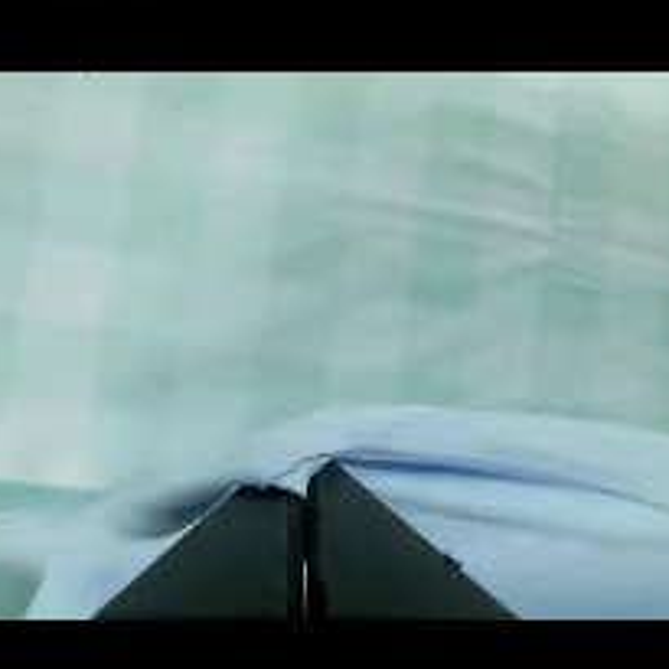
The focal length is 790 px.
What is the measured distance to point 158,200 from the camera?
15.99 inches

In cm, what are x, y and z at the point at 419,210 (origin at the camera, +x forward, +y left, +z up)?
(44.4, -4.8, 7.0)

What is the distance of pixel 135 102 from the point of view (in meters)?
0.407

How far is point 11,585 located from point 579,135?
39.8cm

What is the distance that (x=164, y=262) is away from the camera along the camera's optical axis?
405mm

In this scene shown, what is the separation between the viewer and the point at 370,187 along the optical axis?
1.439 feet

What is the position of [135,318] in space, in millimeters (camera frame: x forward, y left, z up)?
(398, 101, 8)

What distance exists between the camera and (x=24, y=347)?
1.254 ft

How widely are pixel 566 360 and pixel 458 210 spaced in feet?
0.352

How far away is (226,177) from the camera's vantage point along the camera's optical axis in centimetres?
41.7

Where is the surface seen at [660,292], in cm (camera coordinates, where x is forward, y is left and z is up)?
(47.7, -19.6, 2.5)

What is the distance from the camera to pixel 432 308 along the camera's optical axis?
0.441 meters

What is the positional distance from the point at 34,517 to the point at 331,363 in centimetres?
16.8

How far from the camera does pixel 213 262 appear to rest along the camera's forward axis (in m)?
0.411

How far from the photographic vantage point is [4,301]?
0.383m

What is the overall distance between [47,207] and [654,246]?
1.140ft

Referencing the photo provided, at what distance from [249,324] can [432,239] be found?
115mm

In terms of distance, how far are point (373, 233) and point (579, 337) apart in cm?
13.7
